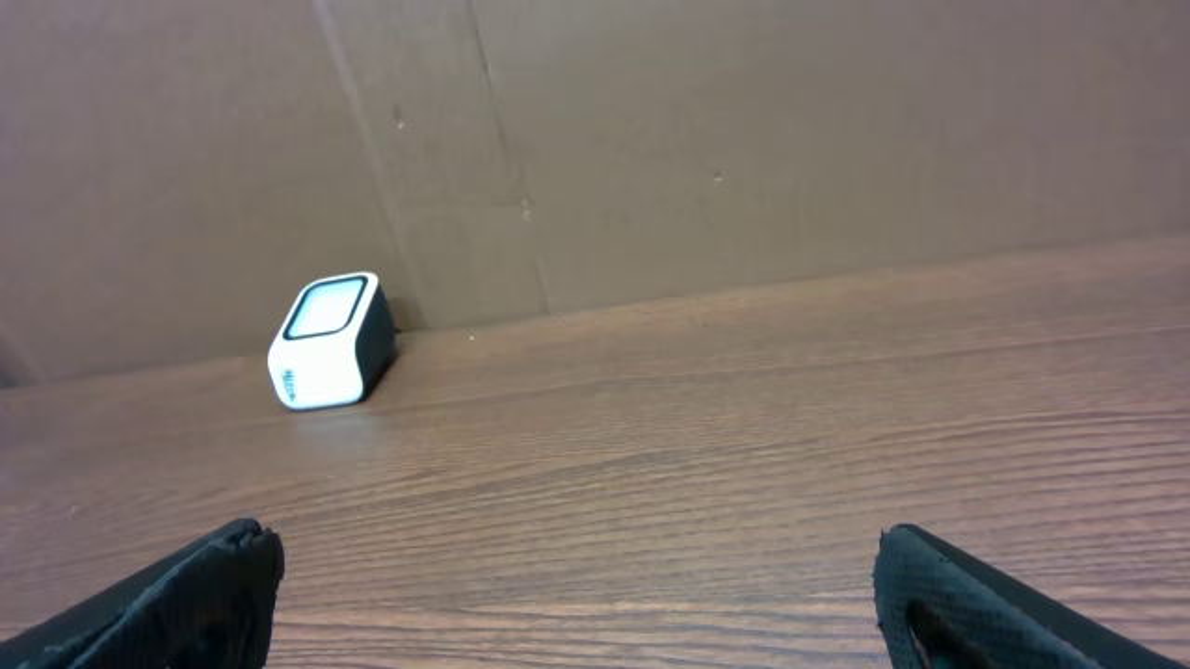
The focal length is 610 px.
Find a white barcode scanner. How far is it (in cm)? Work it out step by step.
Pixel: (331, 352)
Edge pixels: (267, 358), (392, 327)
Size in the image = sqrt((392 - 267)^2 + (358 - 327)^2) = 129 px
Actual size ≈ 11.9 cm
Distance = focal length * actual size / size in the image = 610 * 11.9 / 129 = 56.3 cm
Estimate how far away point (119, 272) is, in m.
0.727
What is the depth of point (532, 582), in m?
0.329
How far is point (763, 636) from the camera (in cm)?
27.2
